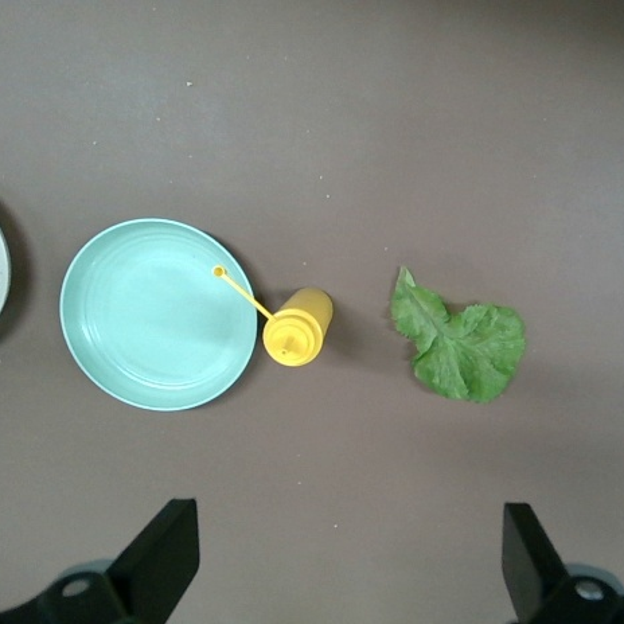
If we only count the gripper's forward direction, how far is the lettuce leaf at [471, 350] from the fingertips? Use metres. approx. 0.394 metres
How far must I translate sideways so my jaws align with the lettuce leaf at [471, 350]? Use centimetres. 10.2 centimetres right
